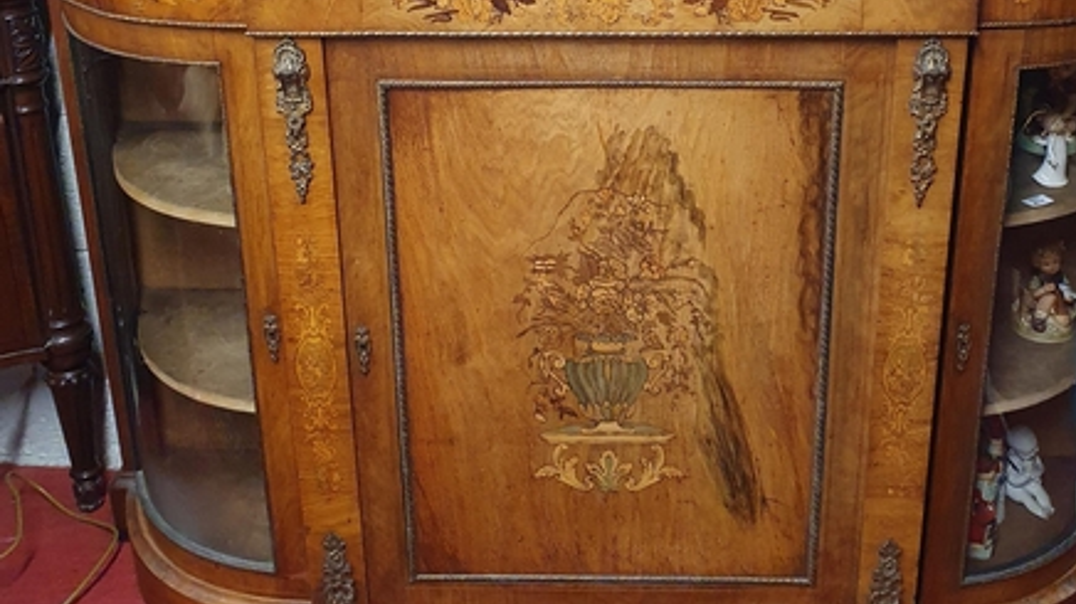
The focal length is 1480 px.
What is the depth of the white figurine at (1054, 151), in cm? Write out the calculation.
Opposite edges: (1062, 113), (1048, 188)
Real span: about 10.9 cm
Apparent span = sqrt((1062 - 1048)^2 + (188 - 113)^2) = 76 px
Depth = focal length * real span / apparent span = 1480 * 10.9 / 76 = 212.3 cm
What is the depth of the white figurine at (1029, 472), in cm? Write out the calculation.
Opposite edges: (1019, 425), (1042, 519)
Real span: about 15.6 cm
Apparent span = sqrt((1042 - 1019)^2 + (519 - 425)^2) = 97 px
Depth = focal length * real span / apparent span = 1480 * 15.6 / 97 = 238.0 cm
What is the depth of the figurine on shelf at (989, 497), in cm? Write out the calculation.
Opposite edges: (998, 416), (981, 561)
Real span: about 22.7 cm
Apparent span = sqrt((998 - 981)^2 + (561 - 416)^2) = 146 px
Depth = focal length * real span / apparent span = 1480 * 22.7 / 146 = 230.1 cm
